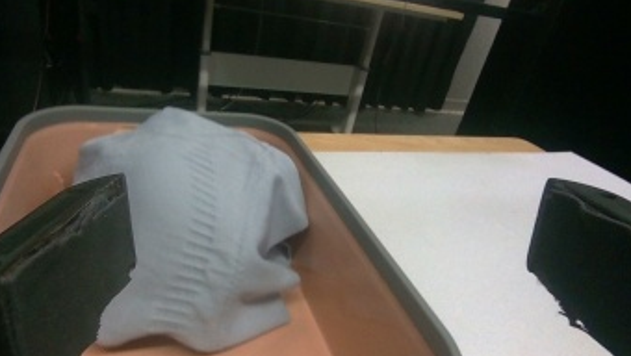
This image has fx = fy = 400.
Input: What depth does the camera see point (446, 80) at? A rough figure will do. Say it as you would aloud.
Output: Two thousand six hundred ninety-four millimetres
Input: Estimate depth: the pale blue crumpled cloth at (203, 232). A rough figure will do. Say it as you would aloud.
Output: Two hundred twenty-two millimetres
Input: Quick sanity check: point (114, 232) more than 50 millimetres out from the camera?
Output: Yes
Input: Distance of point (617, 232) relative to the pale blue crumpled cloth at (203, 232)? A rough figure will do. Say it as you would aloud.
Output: One hundred ninety-one millimetres
